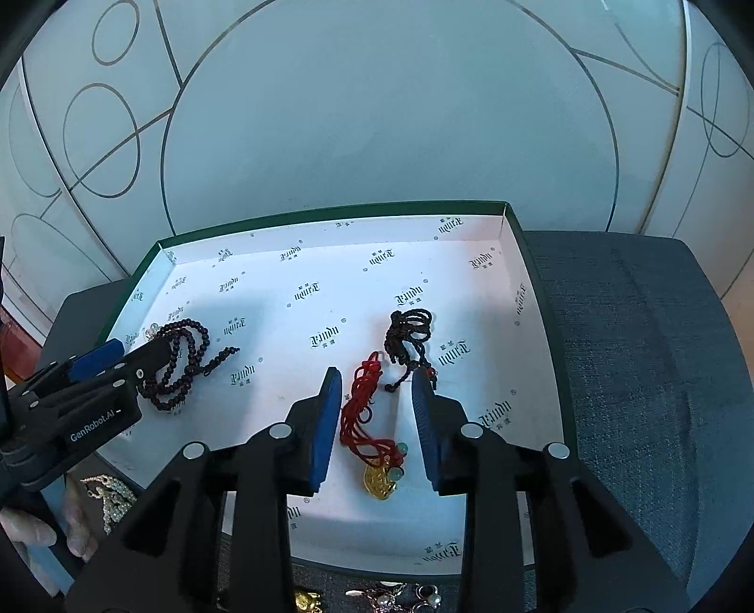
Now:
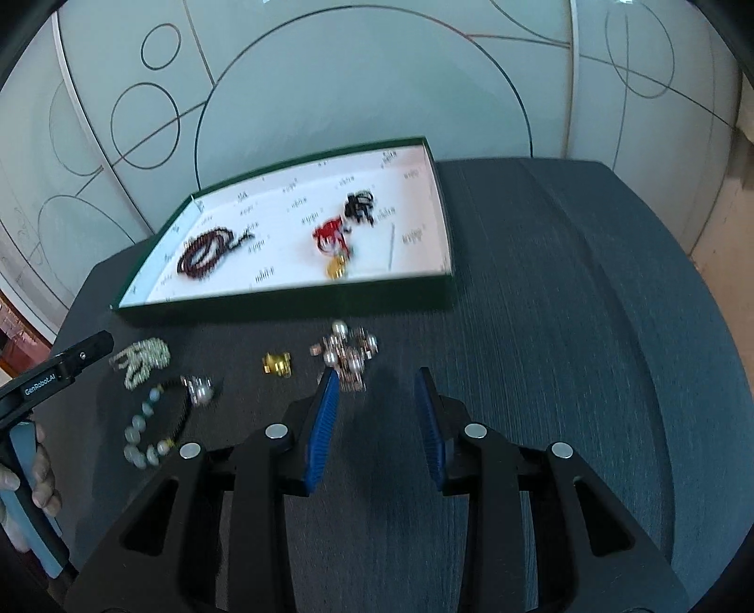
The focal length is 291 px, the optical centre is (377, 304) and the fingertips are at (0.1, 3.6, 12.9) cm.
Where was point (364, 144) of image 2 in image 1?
[414, 204]
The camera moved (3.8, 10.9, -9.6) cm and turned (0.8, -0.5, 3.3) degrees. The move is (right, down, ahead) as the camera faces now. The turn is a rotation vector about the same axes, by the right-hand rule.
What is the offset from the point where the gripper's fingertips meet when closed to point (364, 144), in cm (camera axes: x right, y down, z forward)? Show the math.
Same point in image 1: (414, 204)
Lens distortion: too large to triangulate
Estimated depth ≈ 29.0 cm
Right of the camera ≈ -1.4 cm
Down from the camera ≈ -17.9 cm
From the fingertips = (right, down, depth) - fingertips = (-1.4, -17.9, 29.0) - (0.1, 3.6, 12.9) = (-1.5, -21.5, 16.1) cm
Would the fingertips close on that exact spot? no
